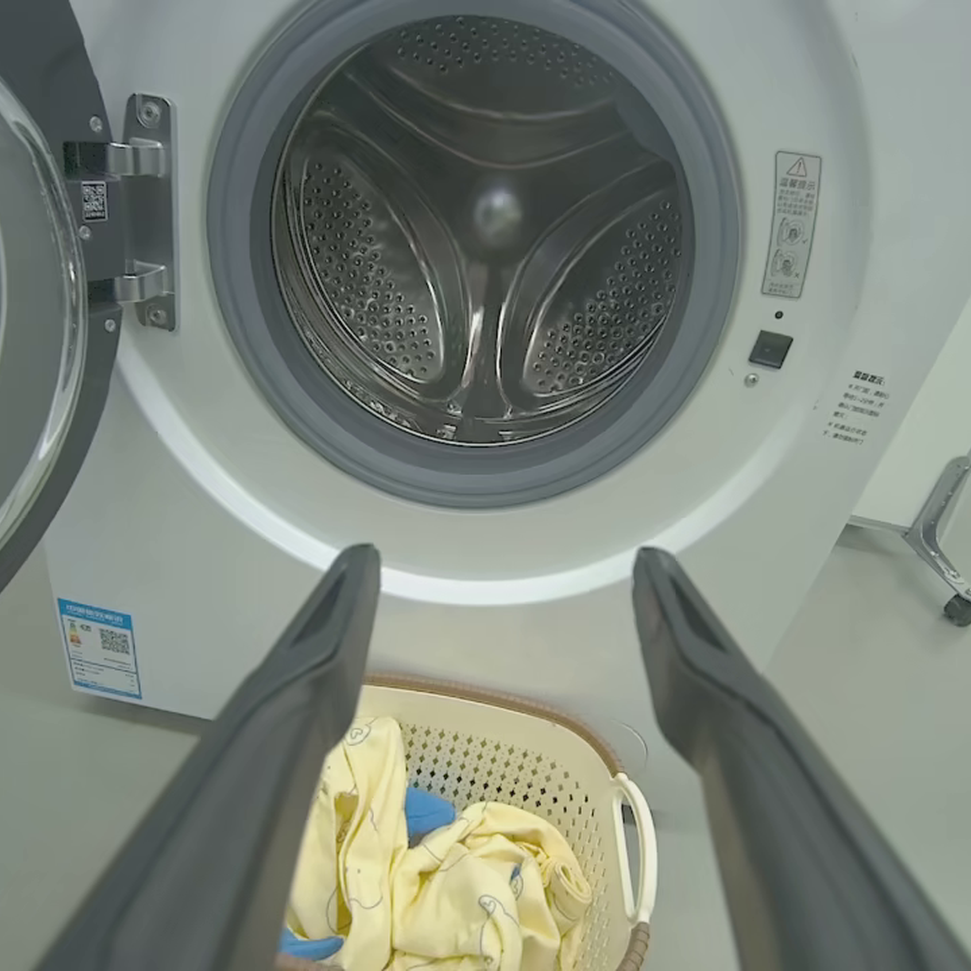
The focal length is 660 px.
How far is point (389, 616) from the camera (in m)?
0.523
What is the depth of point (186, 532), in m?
0.497
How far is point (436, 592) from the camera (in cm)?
51.8
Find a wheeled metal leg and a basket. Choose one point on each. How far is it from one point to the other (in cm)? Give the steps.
Wheeled metal leg: at (962, 611), depth ≈ 109.0 cm
Basket: at (499, 750), depth ≈ 56.2 cm
Difference in the image plane ≈ 76.9 cm
Depth difference = 109.0 - 56.2 = 52.8 cm
Straight-line distance = √(difference in the image plane² + depth difference²) = √(76.9² + 52.8²) = 93.3 cm
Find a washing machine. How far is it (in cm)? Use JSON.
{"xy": [212, 291], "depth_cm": 42.8}
